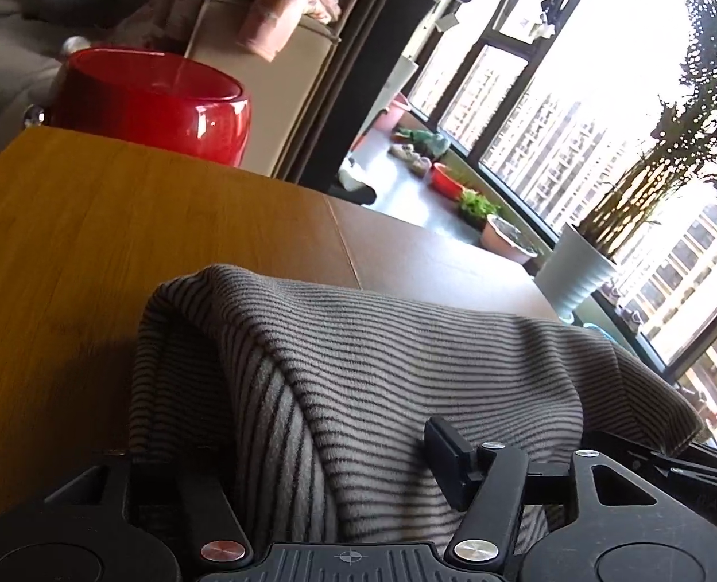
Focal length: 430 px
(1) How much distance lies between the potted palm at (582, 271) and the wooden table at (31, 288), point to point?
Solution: 6.2 ft.
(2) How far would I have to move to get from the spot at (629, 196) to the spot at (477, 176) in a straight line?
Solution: 4.2 ft.
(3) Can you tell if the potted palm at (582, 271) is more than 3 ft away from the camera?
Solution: Yes.
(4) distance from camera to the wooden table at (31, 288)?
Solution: 0.5 ft.
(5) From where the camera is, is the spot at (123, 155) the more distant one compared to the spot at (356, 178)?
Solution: No.
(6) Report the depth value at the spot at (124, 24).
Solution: 2.0 ft.
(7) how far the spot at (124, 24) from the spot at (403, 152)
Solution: 8.0 ft.
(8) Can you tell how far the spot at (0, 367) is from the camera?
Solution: 0.4 ft.
